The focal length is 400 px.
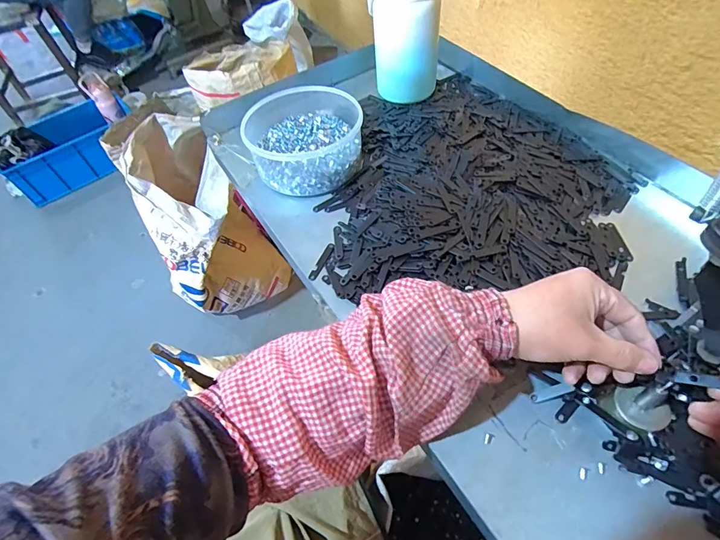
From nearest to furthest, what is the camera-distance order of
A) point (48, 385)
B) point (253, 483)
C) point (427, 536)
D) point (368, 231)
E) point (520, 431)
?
point (253, 483), point (520, 431), point (368, 231), point (427, 536), point (48, 385)

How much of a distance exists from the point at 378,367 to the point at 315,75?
53.9cm

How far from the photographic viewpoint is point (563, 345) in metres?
0.285

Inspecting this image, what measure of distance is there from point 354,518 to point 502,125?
0.563m

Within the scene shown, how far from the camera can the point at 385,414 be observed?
0.301 m

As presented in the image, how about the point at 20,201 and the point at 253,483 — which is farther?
the point at 20,201

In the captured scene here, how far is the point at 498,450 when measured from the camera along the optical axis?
0.321m

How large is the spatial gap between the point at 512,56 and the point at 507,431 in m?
1.500

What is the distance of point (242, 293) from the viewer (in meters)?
1.366

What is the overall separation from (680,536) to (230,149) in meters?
0.628

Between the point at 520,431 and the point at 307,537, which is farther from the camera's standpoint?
the point at 307,537

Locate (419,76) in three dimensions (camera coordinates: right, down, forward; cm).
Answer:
(8.7, -28.3, 59.1)

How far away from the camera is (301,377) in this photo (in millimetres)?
295

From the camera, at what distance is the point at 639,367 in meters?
0.290

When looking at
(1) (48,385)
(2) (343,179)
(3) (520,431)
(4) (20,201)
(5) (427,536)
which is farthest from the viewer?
(4) (20,201)

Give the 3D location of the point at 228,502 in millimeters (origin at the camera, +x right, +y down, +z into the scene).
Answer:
(-84, 149, 258)

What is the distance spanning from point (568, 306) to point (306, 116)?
435 millimetres

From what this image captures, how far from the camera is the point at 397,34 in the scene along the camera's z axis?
55.7 centimetres

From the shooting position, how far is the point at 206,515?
247 mm

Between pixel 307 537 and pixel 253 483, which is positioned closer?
pixel 253 483

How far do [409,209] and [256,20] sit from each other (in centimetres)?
225.4

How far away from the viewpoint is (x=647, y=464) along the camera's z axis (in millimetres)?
303

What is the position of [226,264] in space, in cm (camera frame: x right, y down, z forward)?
(-44.3, -1.7, 134.7)
